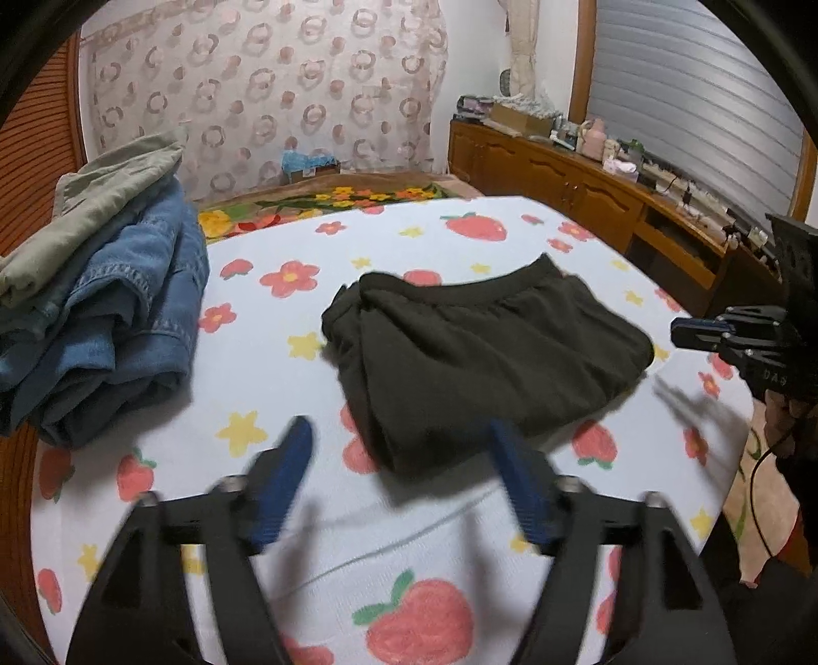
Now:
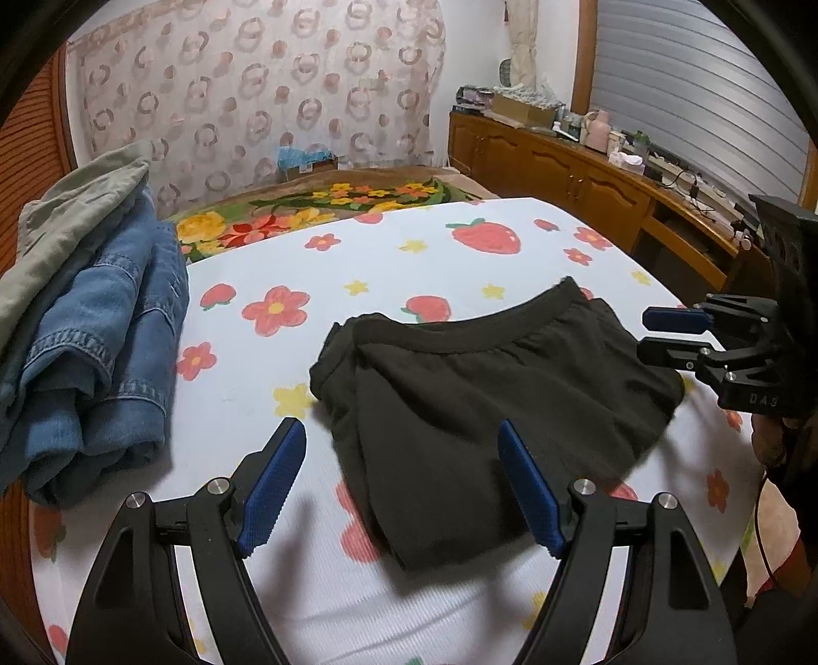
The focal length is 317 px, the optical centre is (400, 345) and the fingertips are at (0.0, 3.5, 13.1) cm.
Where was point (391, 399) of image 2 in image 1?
[390, 330]
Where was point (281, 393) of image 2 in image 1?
[294, 339]
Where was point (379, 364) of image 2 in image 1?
[381, 305]
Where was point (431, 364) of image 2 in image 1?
[423, 311]
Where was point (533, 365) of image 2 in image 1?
[510, 319]
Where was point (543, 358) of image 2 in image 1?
[519, 316]
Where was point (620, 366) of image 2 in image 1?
[593, 327]
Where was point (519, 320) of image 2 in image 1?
[499, 285]
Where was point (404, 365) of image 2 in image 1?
[402, 308]
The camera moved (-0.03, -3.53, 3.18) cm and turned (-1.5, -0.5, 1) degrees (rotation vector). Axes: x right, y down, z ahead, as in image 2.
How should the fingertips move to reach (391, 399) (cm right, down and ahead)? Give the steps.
In image 1: (390, 330)
Lens distortion: small
Corrected for the turn = (390, 330) rotated by (1.5, 0.5, -1) degrees = (392, 322)
Shift in y = 322 − 399 = -77 px
Pixels from centre = 322 − 345 = -23 px
Depth = (focal length × move down − pixels from centre × move ahead) / shift = (317 × (-3.53) − (-23) × 3.18) / (-77) = (-1119.01 − (-73.14)) / (-77) = -1045.87 / (-77) = 13.6 cm
Right of the camera = (x − centre x) × depth / focal length = (391 − 400) × 13.6 / 317 = -0.4 cm
Down from the camera = (y − centre y) × depth / focal length = (399 − 345) × 13.6 / 317 = 2.3 cm
From the fingertips = (right, down, depth) − fingertips = (-0.4, 2.3, 13.6) − (0.0, 3.5, 13.1) = (-0.4, -1.2, 0.5) cm
Between the fingers? maybe
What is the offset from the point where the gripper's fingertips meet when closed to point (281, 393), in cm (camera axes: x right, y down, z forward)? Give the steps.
In image 1: (294, 339)
Lens distortion: small
Corrected for the turn = (294, 339) rotated by (1.5, 0.5, -1) degrees = (297, 333)
Shift in y = 333 − 393 = -60 px
Pixels from centre = 333 − 345 = -12 px
Depth = (focal length × move down − pixels from centre × move ahead) / shift = (317 × (-3.53) − (-12) × 3.18) / (-60) = (-1119.01 − (-38.16)) / (-60) = -1080.85 / (-60) = 18.0 cm
Right of the camera ≈ -7.2 cm
Down from the camera ≈ 2.8 cm
From the fingertips = (right, down, depth) − fingertips = (-7.2, 2.8, 18.0) − (0.0, 3.5, 13.1) = (-7.2, -0.7, 4.9) cm
Between the fingers? no
